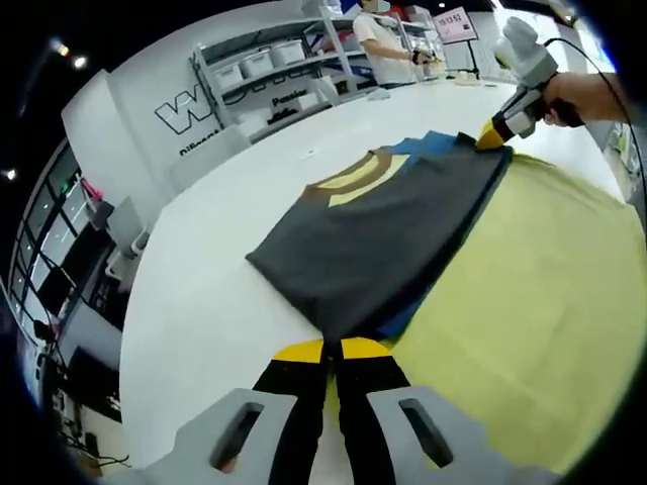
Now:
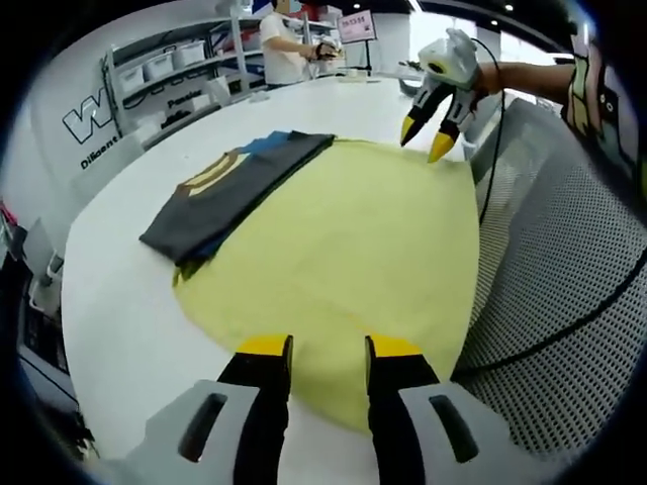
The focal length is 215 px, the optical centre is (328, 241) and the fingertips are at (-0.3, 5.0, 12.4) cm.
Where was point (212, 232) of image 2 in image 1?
[403, 281]
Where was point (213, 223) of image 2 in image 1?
[402, 262]
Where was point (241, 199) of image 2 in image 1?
[437, 228]
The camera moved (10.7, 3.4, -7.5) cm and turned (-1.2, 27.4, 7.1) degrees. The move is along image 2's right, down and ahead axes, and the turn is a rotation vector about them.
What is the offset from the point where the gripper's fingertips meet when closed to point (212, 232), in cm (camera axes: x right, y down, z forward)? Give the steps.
Same point in image 1: (403, 281)
Lens distortion: too large to triangulate
Depth by eye ≈ 20.3 cm
Right of the camera ≈ -12.1 cm
Down from the camera ≈ -1.0 cm
From the fingertips = (right, down, depth) − fingertips = (-12.1, -1.0, 20.3) − (-0.3, 5.0, 12.4) = (-11.8, -6.0, 7.9) cm
If I closed now, would that point be between the fingertips? no
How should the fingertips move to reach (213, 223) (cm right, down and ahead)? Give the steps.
Same point in image 1: (402, 262)
Lens distortion: too large to triangulate
Depth by eye ≈ 21.9 cm
Right of the camera ≈ -13.0 cm
Down from the camera ≈ -2.1 cm
From the fingertips = (right, down, depth) − fingertips = (-13.0, -2.1, 21.9) − (-0.3, 5.0, 12.4) = (-12.7, -7.1, 9.5) cm
If I closed now, would that point be between the fingertips? no
